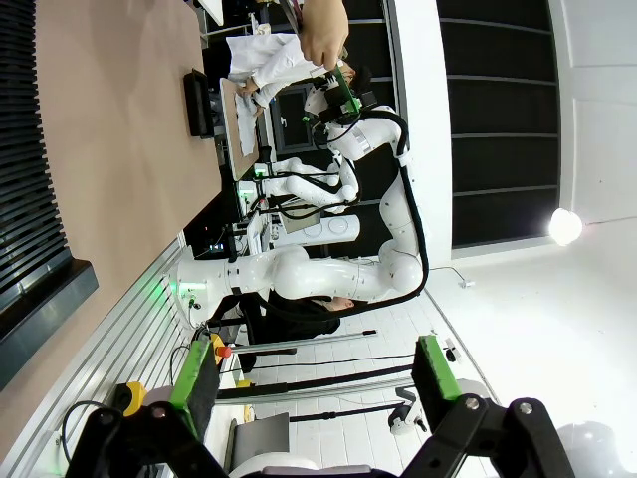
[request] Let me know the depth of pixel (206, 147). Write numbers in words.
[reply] Ninety-eight centimetres.
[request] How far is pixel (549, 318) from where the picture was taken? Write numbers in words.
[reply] Three hundred sixty-five centimetres.
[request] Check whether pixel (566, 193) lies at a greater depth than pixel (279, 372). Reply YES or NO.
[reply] YES.
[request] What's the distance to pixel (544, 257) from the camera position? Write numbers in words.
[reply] Five hundred three centimetres.
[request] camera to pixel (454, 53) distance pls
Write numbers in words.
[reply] Four hundred forty centimetres.
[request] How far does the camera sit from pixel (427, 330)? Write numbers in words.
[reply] Three hundred ninety-one centimetres.
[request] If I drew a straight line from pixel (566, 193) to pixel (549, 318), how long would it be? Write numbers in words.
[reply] Two hundred sixty-nine centimetres.
